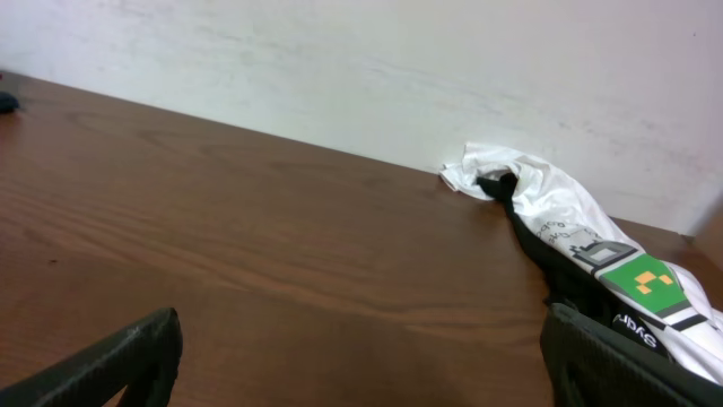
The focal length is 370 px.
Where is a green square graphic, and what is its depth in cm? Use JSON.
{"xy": [644, 278], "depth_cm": 32.2}
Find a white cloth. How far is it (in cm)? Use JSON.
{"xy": [560, 214], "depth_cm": 49.1}
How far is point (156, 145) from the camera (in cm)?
50.3
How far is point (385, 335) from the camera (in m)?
0.31
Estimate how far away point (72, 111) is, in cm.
53.5
